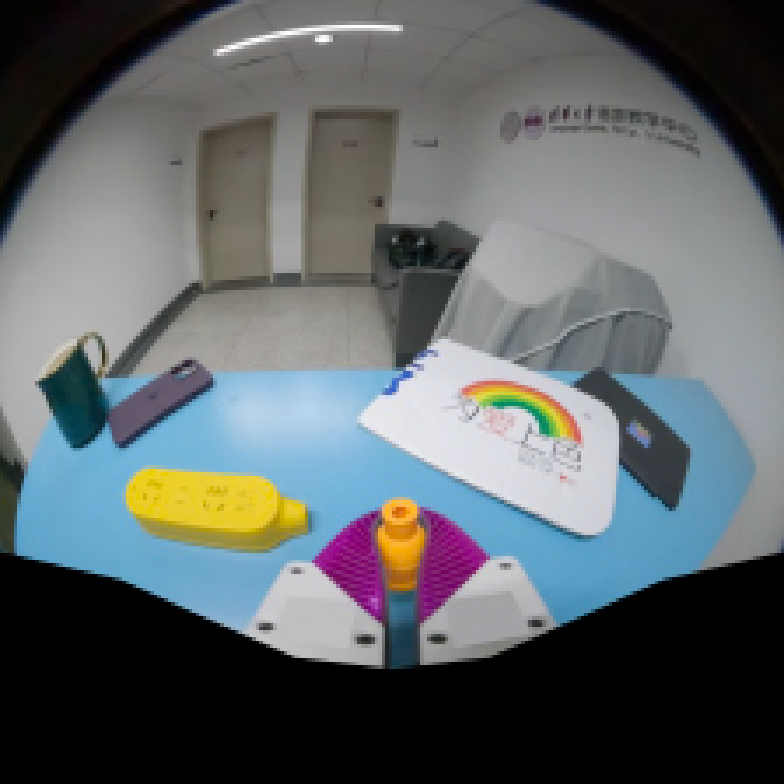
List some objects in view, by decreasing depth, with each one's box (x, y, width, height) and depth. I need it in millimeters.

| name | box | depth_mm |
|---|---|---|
| beige door | [304, 112, 92, 164] | 2457 |
| black bag | [388, 228, 50, 42] | 2371 |
| beige door | [200, 119, 73, 168] | 2231 |
| gray sofa | [371, 220, 109, 148] | 1557 |
| gray cloth cover | [430, 220, 242, 154] | 637 |
| purple smartphone | [108, 360, 106, 88] | 328 |
| white rainbow board | [360, 340, 260, 196] | 292 |
| yellow power strip | [126, 469, 182, 81] | 187 |

